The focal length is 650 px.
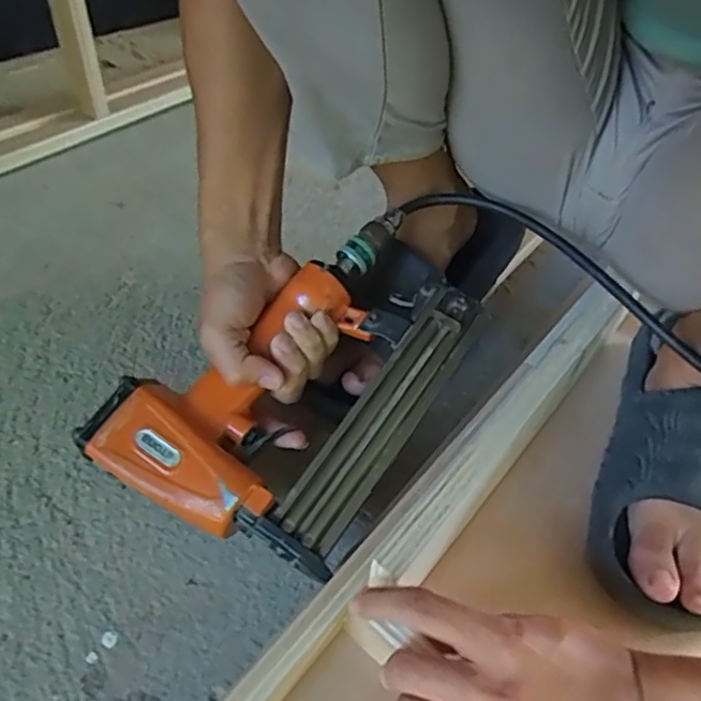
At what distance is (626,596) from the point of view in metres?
0.407

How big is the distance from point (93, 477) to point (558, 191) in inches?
15.00

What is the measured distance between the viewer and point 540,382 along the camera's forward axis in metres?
0.457

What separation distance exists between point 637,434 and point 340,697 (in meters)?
0.261

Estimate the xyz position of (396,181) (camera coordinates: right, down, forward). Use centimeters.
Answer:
(3.5, -12.9, 49.8)

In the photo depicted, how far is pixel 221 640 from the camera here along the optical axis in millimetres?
397

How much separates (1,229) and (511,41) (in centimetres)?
51.3

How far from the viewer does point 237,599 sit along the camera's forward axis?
417mm

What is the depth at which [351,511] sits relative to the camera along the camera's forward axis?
39.8cm

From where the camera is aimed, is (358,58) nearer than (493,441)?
Yes

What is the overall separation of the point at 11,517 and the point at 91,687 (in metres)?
0.128

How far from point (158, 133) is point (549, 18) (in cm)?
57.0

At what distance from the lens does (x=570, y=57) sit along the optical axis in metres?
0.342

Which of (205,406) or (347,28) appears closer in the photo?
(347,28)

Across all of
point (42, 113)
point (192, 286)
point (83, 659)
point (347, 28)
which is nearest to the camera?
point (347, 28)

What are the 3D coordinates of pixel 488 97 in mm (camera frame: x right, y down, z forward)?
(74, -137, 352)

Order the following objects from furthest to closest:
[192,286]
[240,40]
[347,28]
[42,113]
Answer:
[42,113] → [192,286] → [240,40] → [347,28]

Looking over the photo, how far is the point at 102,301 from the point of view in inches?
22.59

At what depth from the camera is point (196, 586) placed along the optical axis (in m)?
0.418

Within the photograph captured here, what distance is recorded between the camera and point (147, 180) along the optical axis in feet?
2.304

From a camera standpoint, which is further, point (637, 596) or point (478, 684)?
point (637, 596)

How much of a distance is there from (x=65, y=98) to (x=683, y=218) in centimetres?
67.4

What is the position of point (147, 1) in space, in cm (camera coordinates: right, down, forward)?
(-28.8, -49.5, 92.6)
